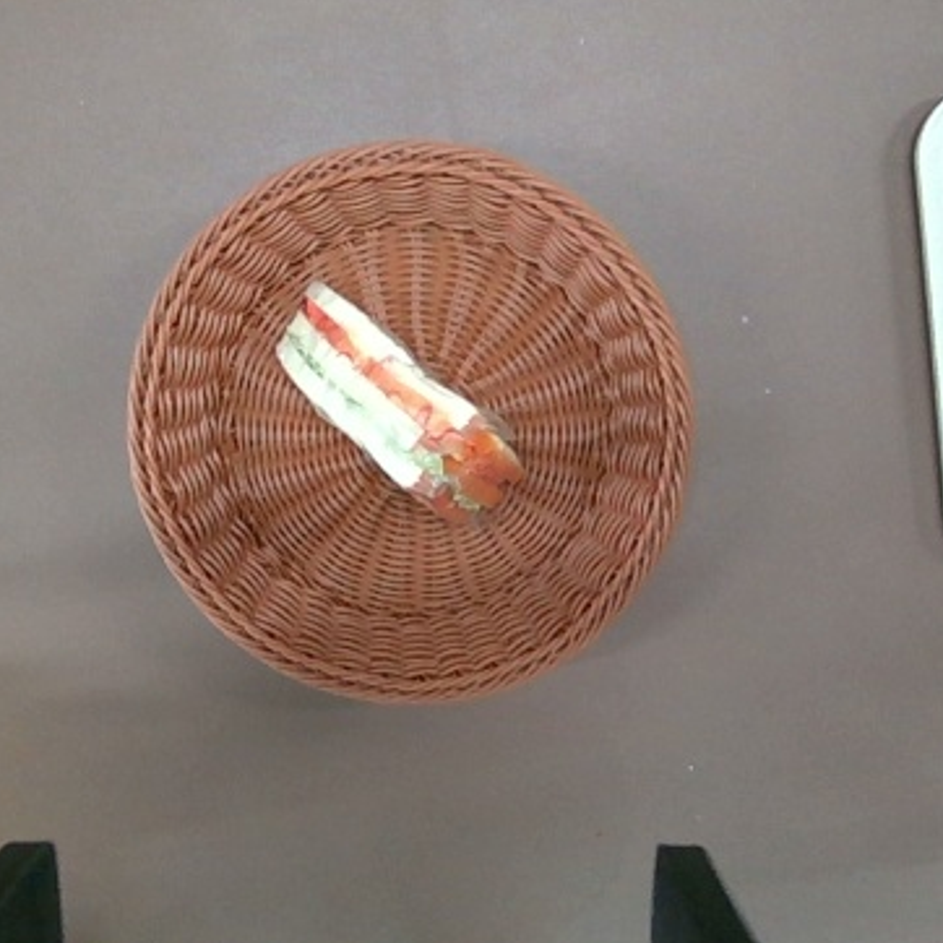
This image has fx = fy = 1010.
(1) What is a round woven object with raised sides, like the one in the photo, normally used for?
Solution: Holding or serving items
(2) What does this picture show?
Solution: A wrapped sandwich-like item lies in a round brown wicker basket on a grey surface, with a white object at the right edge and dark gripper tips at the bottom.
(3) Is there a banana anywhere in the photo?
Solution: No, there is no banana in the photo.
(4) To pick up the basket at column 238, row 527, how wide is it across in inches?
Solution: 11.5 inches.
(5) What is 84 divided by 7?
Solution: It is 12
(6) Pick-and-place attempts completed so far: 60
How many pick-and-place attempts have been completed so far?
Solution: 60 pick-and-place attempts have been completed so far.
